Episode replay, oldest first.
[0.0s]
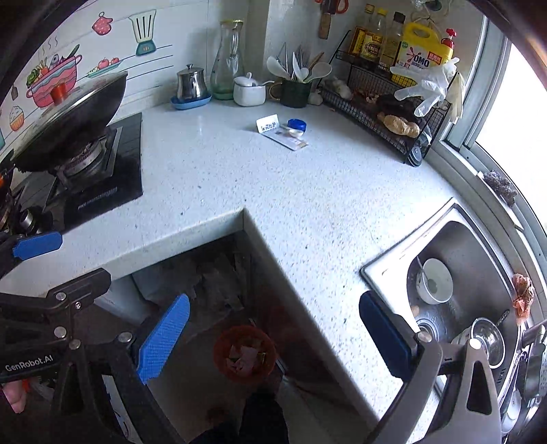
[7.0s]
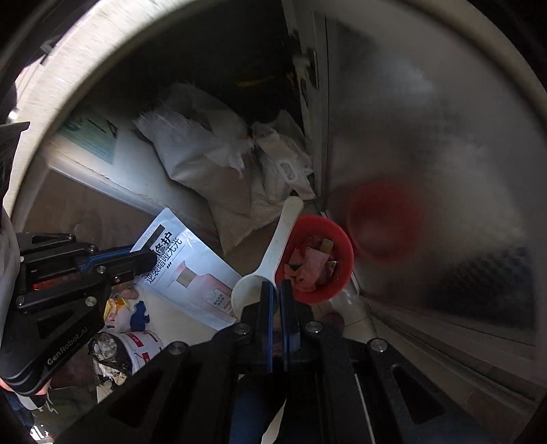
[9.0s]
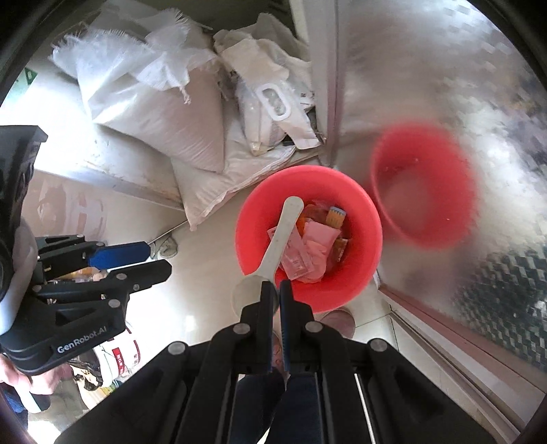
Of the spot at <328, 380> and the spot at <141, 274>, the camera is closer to the spot at <328, 380>.
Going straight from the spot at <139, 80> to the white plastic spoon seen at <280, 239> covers twenty-eight centimetres.
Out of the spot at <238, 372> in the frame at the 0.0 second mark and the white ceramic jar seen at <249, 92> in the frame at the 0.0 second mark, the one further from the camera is the spot at <238, 372> in the frame at the 0.0 second mark.
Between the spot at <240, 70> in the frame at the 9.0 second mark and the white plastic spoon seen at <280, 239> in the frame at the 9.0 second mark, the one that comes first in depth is the white plastic spoon seen at <280, 239> in the frame at the 9.0 second mark.
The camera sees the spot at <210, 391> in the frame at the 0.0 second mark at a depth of seventy-two centimetres.
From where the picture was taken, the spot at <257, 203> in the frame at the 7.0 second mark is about sixty-six centimetres away.
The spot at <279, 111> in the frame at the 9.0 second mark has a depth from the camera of thirty-two centimetres.
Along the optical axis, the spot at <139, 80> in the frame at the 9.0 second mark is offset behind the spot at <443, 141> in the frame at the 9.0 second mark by eight centimetres.
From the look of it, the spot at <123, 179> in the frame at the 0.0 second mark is thirty centimetres from the camera.
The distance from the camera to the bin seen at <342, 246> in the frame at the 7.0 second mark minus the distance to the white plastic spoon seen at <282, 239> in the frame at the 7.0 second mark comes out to forty-two centimetres.
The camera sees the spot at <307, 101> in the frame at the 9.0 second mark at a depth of thirty-one centimetres.
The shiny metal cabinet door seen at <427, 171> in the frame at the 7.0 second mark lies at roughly twelve centimetres from the camera.
